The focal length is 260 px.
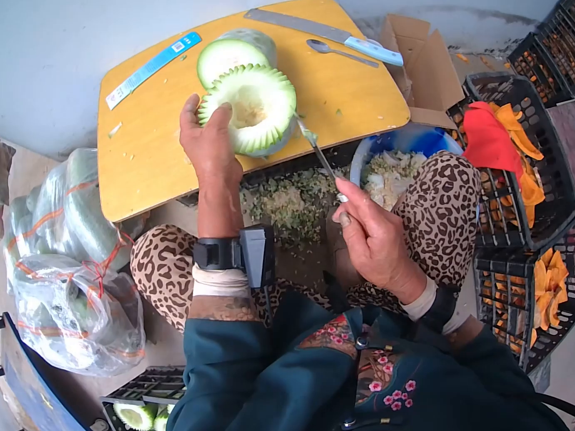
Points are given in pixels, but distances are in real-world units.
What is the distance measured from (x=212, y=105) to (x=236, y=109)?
0.133 feet

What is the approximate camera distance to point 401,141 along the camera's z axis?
63.5cm

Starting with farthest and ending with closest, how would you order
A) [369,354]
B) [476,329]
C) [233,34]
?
1. [233,34]
2. [476,329]
3. [369,354]

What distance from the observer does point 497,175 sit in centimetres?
48.3

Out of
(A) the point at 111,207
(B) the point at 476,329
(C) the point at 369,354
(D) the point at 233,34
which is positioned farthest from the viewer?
(A) the point at 111,207

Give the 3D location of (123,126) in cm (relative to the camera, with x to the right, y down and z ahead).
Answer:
(-32.6, -18.0, 41.4)

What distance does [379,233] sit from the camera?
9.98 inches

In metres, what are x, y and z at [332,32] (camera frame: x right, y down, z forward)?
(0.094, -0.376, 0.423)

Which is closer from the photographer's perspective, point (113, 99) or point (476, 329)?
point (476, 329)

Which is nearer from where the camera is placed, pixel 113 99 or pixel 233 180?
pixel 233 180

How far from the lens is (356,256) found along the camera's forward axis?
0.27m

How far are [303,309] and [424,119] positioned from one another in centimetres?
46.8

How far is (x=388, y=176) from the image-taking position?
631 millimetres

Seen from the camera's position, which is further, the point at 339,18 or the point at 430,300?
the point at 339,18

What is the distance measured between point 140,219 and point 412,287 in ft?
2.19

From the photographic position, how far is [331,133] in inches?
15.56

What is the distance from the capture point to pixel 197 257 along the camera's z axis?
0.28 meters

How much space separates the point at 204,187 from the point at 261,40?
9.31 inches

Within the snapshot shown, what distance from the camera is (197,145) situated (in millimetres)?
271

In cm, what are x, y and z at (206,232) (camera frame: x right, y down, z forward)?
(-9.1, 1.9, 27.8)

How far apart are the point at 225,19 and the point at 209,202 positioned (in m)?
0.47

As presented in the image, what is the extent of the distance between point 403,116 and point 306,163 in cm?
31.9

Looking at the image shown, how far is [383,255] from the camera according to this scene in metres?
0.26
